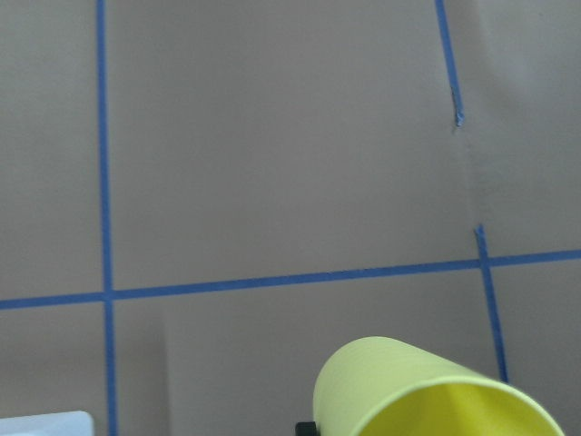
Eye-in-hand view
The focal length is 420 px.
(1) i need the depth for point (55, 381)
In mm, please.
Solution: It's 431 millimetres away.
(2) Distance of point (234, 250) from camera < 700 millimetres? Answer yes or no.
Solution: yes
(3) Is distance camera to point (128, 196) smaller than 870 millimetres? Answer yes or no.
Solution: yes
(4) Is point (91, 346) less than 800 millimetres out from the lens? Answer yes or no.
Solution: yes
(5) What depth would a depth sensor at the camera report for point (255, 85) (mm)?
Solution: Estimated at 486 millimetres.
